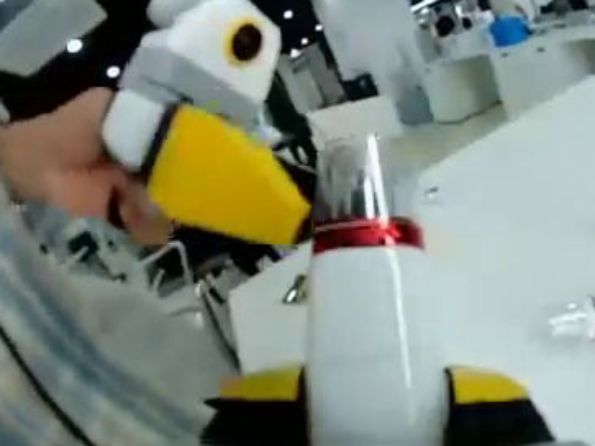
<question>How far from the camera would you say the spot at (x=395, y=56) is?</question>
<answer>about 413.0 centimetres</answer>
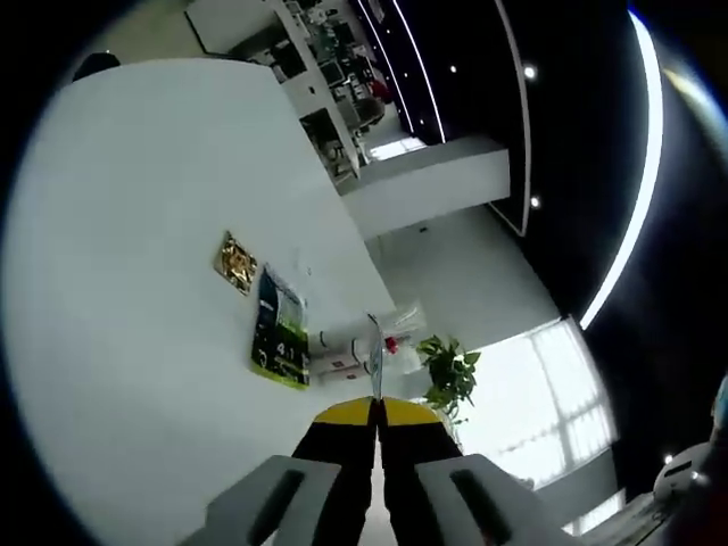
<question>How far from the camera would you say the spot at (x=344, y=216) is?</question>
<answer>about 90.4 centimetres</answer>
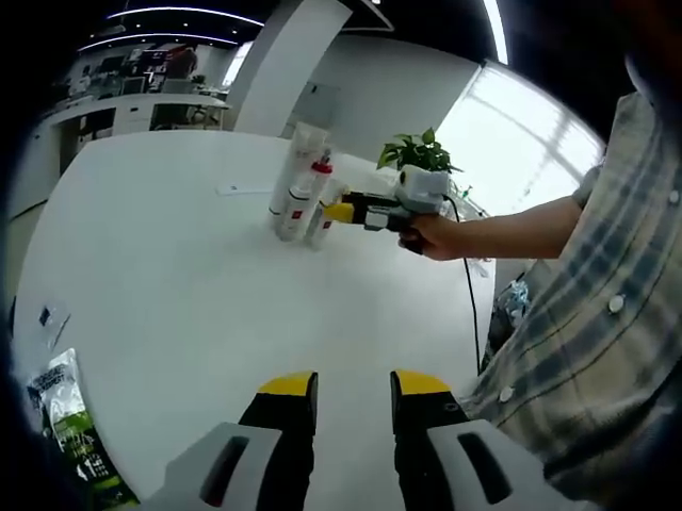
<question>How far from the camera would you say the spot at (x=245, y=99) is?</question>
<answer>about 173.5 centimetres</answer>
